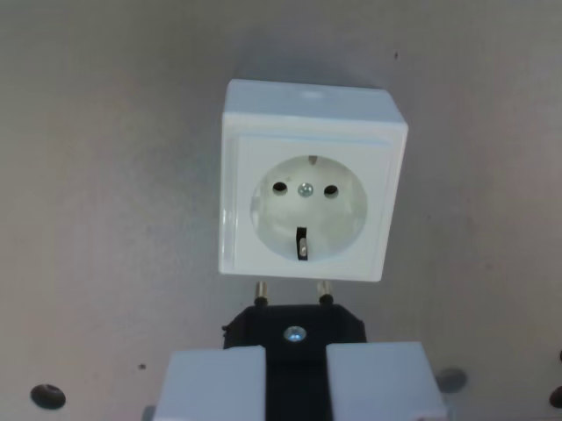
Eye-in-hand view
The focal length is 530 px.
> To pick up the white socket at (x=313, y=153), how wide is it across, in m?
0.058 m.
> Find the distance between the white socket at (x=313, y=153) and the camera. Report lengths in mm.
169 mm.
